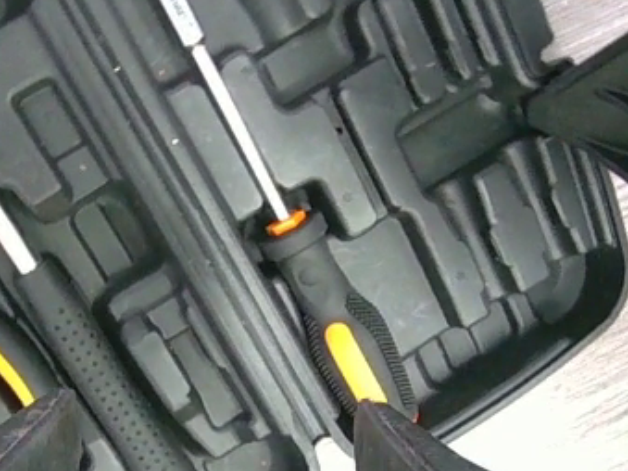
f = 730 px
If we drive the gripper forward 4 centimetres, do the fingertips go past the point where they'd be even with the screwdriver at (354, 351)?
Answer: nope
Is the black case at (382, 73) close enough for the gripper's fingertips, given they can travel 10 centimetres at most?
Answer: nope
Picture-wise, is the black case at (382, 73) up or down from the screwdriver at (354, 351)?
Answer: up
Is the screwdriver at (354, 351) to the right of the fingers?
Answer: yep
